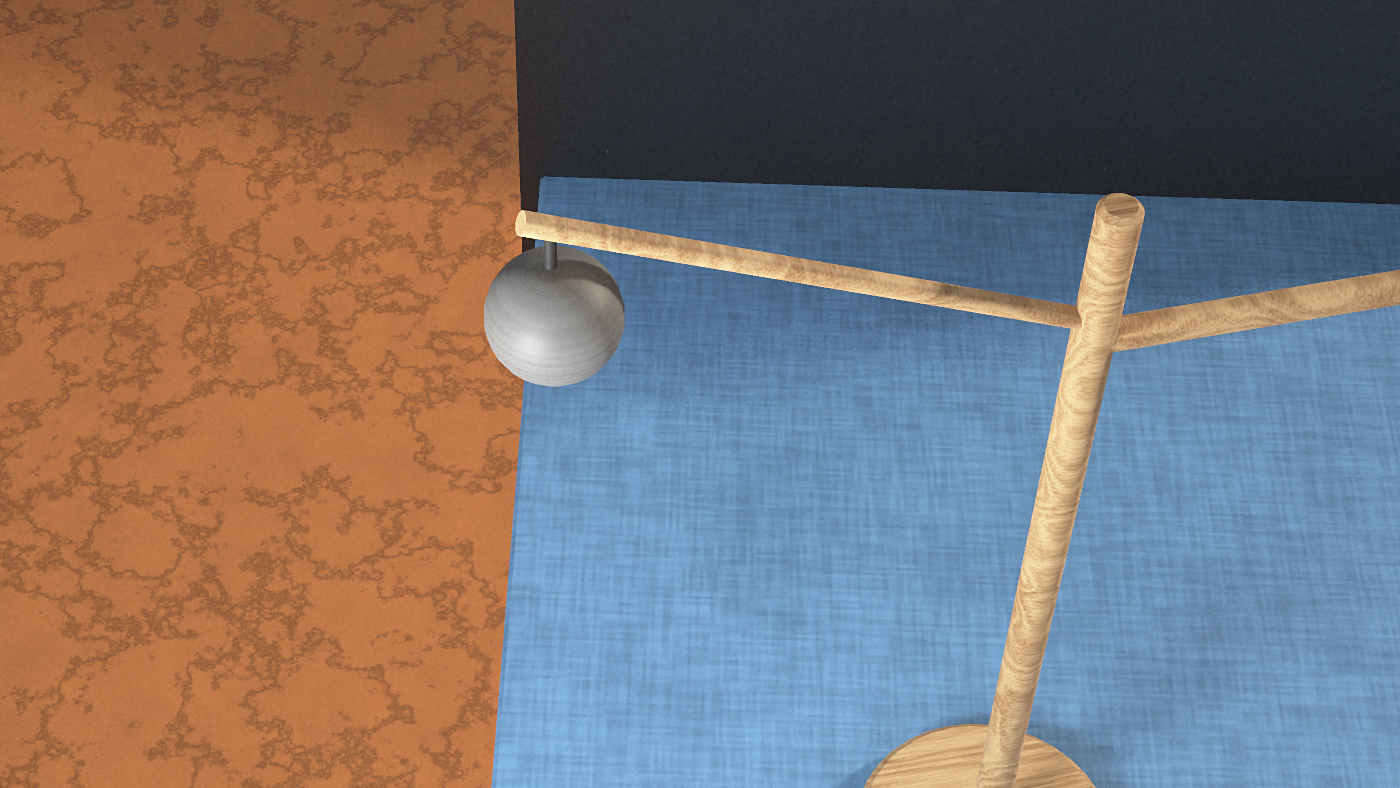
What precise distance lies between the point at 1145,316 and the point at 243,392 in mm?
1592

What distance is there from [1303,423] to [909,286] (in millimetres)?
472

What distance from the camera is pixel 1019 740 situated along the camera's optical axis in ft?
3.106

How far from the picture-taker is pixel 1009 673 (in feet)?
3.003

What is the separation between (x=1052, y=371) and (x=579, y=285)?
0.513 metres

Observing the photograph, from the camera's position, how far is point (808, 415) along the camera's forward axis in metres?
1.159

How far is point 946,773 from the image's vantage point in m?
1.021

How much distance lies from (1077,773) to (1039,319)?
12.26 inches

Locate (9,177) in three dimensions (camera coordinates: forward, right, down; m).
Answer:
(2.450, -0.659, -0.207)

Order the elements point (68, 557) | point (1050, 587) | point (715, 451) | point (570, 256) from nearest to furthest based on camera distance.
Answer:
point (570, 256) < point (1050, 587) < point (715, 451) < point (68, 557)

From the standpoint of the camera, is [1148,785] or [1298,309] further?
[1148,785]

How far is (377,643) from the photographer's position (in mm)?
2111

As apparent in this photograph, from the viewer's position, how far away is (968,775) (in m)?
1.021

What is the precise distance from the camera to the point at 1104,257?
0.751m

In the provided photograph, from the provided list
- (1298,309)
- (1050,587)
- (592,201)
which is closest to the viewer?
(1298,309)

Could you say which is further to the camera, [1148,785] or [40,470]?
[40,470]

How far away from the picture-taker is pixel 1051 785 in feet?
3.343

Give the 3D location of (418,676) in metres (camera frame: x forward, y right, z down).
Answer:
(2.091, -0.229, 0.230)

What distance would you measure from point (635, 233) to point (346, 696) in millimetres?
1425

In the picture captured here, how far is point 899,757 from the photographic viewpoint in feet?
3.364

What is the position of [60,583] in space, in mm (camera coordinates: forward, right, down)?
(2141, -533, 158)

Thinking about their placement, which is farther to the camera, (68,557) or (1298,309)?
(68,557)

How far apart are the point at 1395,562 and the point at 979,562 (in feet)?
0.595
